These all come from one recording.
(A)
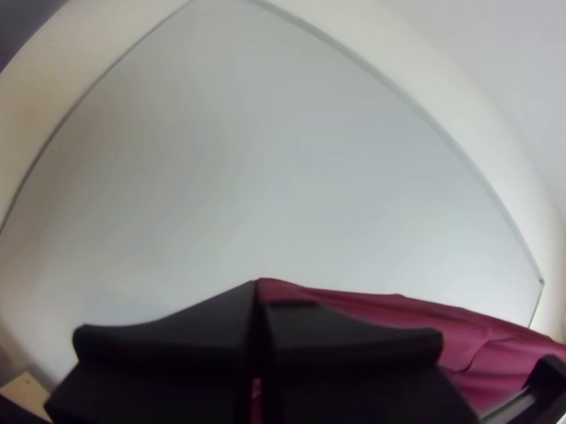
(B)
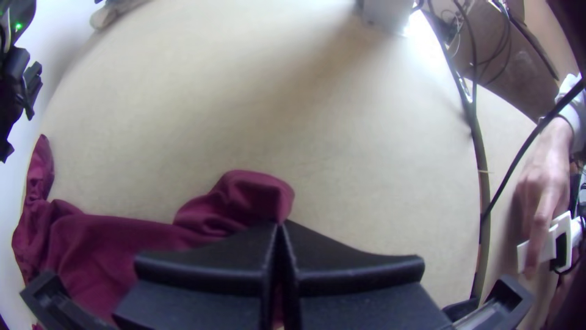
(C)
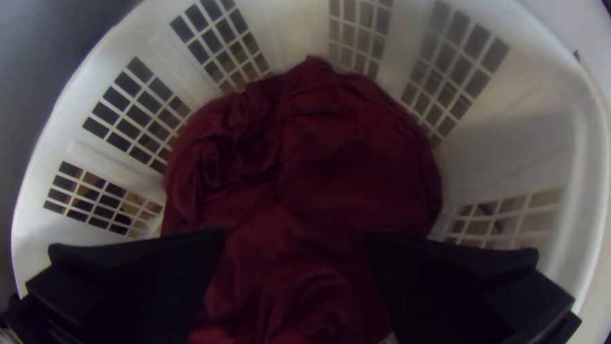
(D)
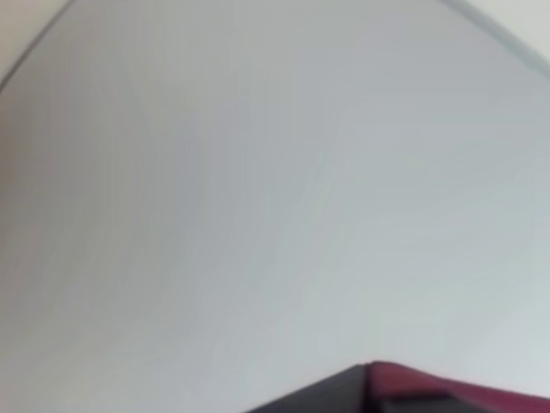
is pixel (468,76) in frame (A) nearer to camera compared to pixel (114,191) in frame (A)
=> No
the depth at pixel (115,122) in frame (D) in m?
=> 0.820
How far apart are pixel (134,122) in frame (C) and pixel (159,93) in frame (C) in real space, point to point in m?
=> 0.048
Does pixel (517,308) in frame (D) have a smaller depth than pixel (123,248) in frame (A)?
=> No
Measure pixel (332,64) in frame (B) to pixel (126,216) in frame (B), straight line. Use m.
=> 0.230
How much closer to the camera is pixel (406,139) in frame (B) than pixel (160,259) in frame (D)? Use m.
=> 0.610
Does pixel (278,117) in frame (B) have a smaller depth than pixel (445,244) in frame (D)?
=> Yes
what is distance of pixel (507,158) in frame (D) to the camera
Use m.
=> 0.769
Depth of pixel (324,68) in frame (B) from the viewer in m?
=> 0.170
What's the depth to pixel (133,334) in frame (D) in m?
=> 0.725
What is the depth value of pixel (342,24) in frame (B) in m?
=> 0.189
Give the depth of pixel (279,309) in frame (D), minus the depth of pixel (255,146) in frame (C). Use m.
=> 0.435
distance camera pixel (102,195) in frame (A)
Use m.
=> 0.557
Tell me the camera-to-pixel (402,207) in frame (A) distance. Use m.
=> 0.670
